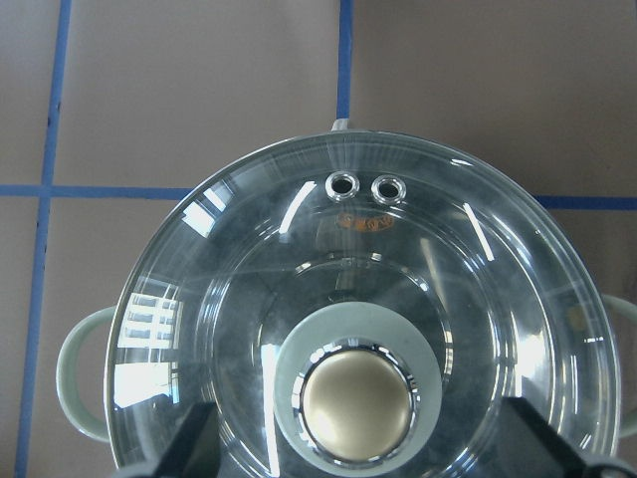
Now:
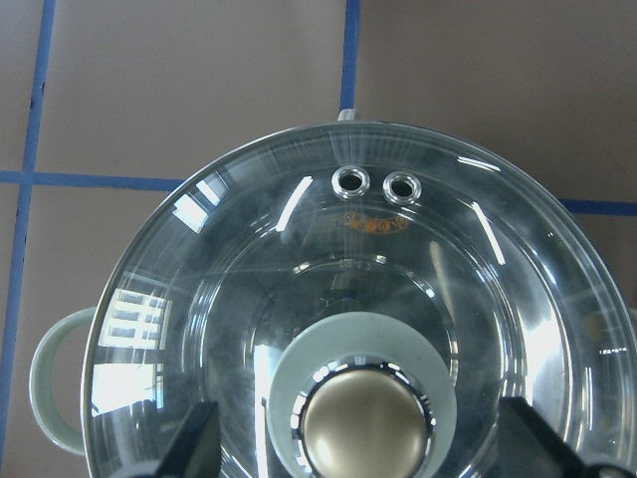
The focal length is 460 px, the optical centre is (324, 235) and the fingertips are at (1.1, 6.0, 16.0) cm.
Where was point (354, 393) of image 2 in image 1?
[347, 371]
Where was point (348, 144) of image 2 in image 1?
[341, 152]
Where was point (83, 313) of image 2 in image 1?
[103, 312]
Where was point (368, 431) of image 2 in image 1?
[360, 404]
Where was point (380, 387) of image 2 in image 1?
[371, 366]
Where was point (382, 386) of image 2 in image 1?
[373, 365]
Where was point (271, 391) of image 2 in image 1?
[275, 375]
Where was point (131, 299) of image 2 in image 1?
[146, 302]
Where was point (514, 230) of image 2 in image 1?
[496, 226]
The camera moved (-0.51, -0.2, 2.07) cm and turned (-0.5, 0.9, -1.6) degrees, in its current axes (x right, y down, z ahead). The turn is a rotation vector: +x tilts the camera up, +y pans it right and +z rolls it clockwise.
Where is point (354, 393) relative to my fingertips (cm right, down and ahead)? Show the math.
In image 1: (347, 371)
Lens distortion: small
Corrected for the turn = (347, 371) rotated by (0.5, -0.9, 1.6) degrees = (336, 367)
Disparity in y = 367 - 393 = -26 px
Pixels from centre = 367 - 235 = 132 px
Depth = (focal length · move down - pixels from centre · move ahead) / disparity = (460 · (-0.2) - 132 · 2.07) / (-26) = (-92 - 273.24) / (-26) = -365.24 / (-26) = 14.0 cm
Right of the camera = (x - centre x) · depth / focal length = (354 - 324) · 14.0 / 460 = 0.9 cm
Down from the camera = (y - centre y) · depth / focal length = (393 - 235) · 14.0 / 460 = 4.8 cm
From the fingertips = (right, down, depth) - fingertips = (0.9, 4.8, 14.0) - (1.1, 6.0, 16.0) = (-0.2, -1.2, -2.0) cm
Between the fingers? maybe
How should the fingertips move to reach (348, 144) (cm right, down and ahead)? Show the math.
In image 1: (341, 152)
Lens distortion: small
Corrected for the turn = (341, 152) rotated by (0.5, -0.9, 1.6) degrees = (336, 148)
Disparity in x = 336 - 348 = -12 px
Pixels from centre = 336 - 324 = 12 px
Depth = (focal length · move right - pixels from centre · move ahead) / disparity = (460 · (-0.51) - 12 · 2.07) / (-12) = (-234.6 - 24.84) / (-12) = -259.44 / (-12) = 21.6 cm
Right of the camera = (x - centre x) · depth / focal length = (348 - 324) · 21.6 / 460 = 1.1 cm
Down from the camera = (y - centre y) · depth / focal length = (144 - 235) · 21.6 / 460 = -4.3 cm
From the fingertips = (right, down, depth) - fingertips = (1.1, -4.3, 21.6) - (1.1, 6.0, 16.0) = (0.0, -10.3, 5.6) cm
Between the fingers? no
